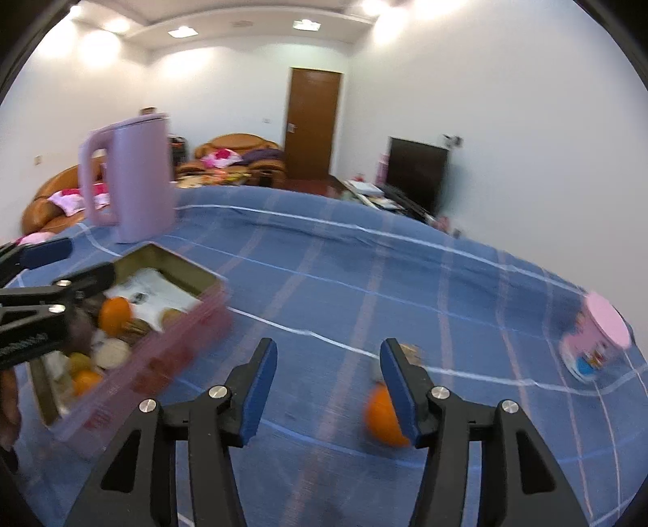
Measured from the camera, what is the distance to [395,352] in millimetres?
99

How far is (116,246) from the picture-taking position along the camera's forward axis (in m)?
0.315

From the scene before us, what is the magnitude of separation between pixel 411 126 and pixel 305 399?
2225mm

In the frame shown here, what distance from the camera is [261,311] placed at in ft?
0.788

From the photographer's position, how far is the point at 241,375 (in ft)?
0.272

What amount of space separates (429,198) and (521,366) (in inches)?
56.95

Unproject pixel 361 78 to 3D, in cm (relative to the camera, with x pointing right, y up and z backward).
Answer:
(48.8, 283.8, -264.6)

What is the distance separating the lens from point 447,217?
1454 mm

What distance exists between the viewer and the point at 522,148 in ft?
2.608

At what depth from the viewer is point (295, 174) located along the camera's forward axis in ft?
13.286

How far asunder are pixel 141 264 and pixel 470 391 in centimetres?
37.8

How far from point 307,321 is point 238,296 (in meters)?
0.082

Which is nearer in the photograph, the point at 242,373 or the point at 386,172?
the point at 242,373

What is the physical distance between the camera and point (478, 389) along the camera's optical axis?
17.8 centimetres

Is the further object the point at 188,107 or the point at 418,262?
the point at 188,107

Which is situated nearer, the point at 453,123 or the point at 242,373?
the point at 242,373

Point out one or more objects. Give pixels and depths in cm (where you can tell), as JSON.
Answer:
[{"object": "loose orange", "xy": [381, 418], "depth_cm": 13.4}, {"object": "small brown cut fruit", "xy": [411, 351]}, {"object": "pink cartoon cup", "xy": [595, 341]}]

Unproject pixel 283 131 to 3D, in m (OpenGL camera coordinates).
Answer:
(-0.724, 2.448, -3.575)
